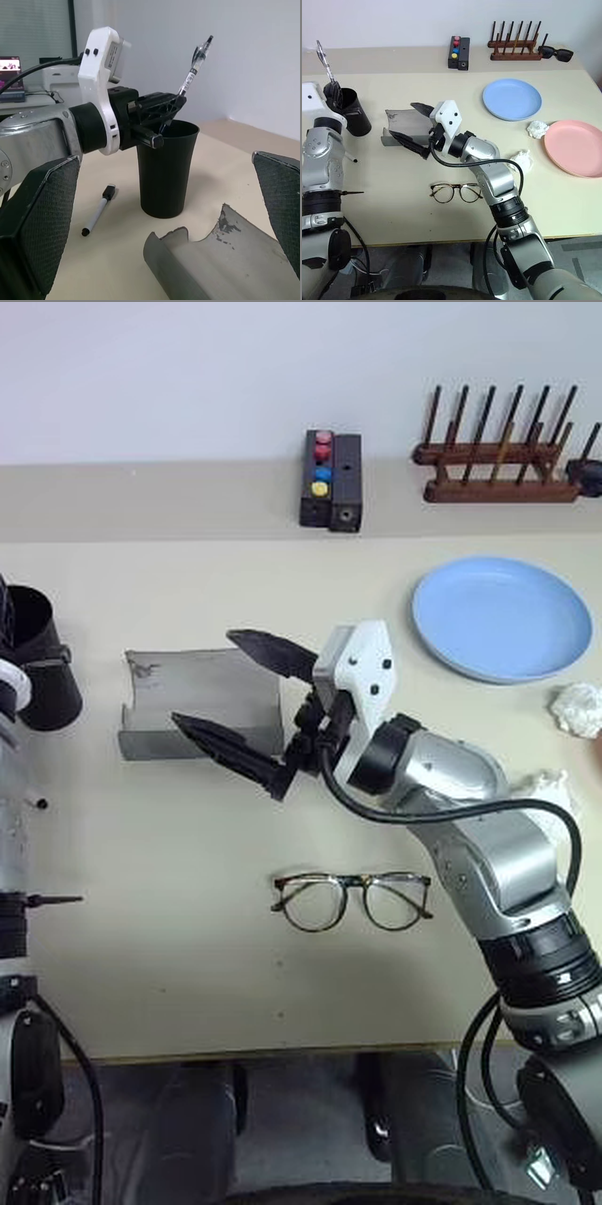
Q1. Would you say the smooth matt black plastic cup near (x=167, y=169) sits under 600mm away from the camera? Answer yes or no.
A1. yes

Q2. Distance from the smooth matt black plastic cup near (x=167, y=169) to the case near (x=238, y=265)?
A2. ~124mm

Q3. Check which of the surface at (x=35, y=187) and the surface at (x=91, y=63) is farther from the camera.
A3. The surface at (x=91, y=63) is further.

Q4. Looking at this photo, what's the depth of the case near (x=238, y=265)?
A4. The depth is 249mm.

